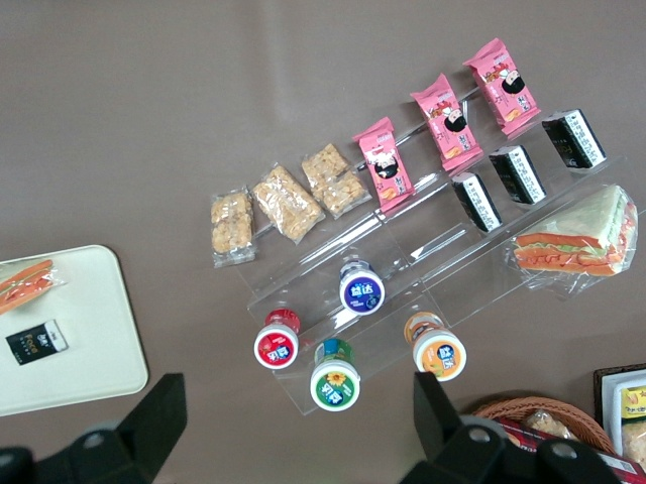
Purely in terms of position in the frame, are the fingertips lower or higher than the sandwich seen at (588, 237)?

lower

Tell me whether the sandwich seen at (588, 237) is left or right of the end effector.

right

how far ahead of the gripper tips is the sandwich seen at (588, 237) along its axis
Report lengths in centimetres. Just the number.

23.9

